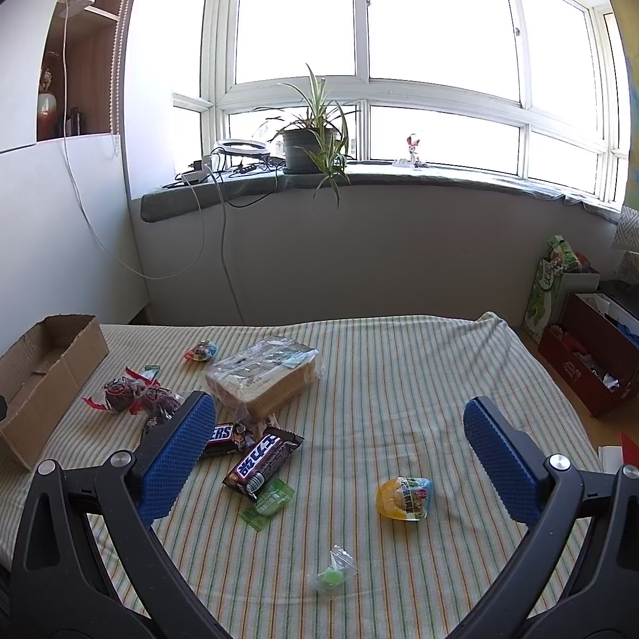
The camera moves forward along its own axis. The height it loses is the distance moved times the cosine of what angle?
59 degrees
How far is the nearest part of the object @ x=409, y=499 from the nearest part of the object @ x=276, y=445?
8.1 centimeters
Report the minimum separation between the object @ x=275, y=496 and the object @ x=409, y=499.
6.7 centimeters
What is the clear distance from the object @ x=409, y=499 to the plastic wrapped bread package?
13.1 centimeters
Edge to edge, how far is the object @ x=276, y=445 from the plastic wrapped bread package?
1.9 centimeters
